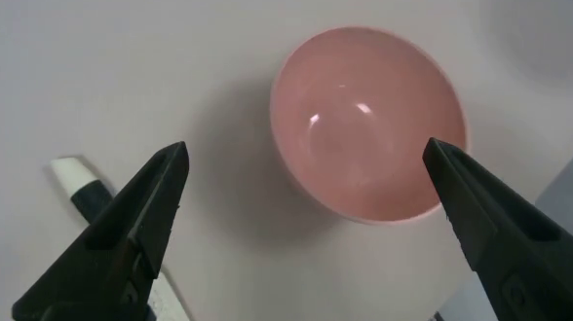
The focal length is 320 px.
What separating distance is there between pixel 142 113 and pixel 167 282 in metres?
0.14

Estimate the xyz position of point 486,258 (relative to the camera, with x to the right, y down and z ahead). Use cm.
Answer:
(5.7, 2.8, 9.0)

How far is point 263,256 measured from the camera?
255 millimetres

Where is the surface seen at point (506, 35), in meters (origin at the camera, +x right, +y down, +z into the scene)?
(0.284, -0.162, 0.414)

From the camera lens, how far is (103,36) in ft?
0.91

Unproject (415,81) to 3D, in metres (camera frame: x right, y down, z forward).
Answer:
(0.102, -0.063, 0.254)

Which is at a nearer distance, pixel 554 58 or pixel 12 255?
pixel 12 255

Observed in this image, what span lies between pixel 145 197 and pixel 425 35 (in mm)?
381

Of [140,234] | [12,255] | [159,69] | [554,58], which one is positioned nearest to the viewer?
[140,234]

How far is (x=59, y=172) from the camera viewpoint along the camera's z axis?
0.23 metres

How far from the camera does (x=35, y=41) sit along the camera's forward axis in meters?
0.26

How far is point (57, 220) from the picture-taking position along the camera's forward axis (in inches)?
8.94

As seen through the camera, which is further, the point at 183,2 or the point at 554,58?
the point at 554,58

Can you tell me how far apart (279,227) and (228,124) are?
9.8 centimetres

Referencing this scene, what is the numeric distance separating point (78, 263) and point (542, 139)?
46.2cm

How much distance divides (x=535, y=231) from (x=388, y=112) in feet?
0.68

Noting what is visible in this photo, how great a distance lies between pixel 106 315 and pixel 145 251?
0.02 meters

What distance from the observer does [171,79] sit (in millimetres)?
280

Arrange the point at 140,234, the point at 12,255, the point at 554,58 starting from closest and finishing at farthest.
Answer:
the point at 140,234 < the point at 12,255 < the point at 554,58

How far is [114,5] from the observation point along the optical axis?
0.29 meters

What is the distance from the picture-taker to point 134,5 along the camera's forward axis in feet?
0.96

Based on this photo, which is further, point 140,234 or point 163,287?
point 163,287

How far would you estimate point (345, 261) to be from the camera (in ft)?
0.89
